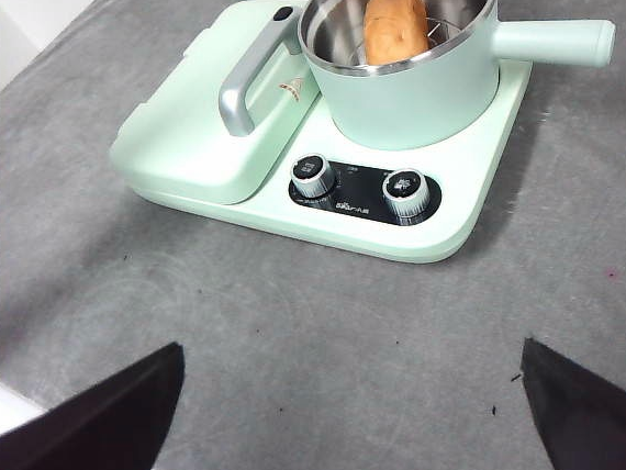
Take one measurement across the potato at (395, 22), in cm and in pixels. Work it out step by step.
Physical span ~ 5.1 cm
Endpoints: (364, 26), (427, 20)
Span in pixels = sqrt((427 - 364)**2 + (26 - 20)**2) = 63 px
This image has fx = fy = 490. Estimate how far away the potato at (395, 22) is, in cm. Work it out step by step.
Depth = focal length * physical span / span in pixels = 490 * 5.1 / 63 = 39.7 cm
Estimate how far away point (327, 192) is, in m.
0.411
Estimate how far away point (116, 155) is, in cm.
47.2
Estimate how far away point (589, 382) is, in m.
0.098
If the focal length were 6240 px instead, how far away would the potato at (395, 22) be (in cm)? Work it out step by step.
Depth = focal length * physical span / span in pixels = 6240 * 5.1 / 63 = 505.1 cm
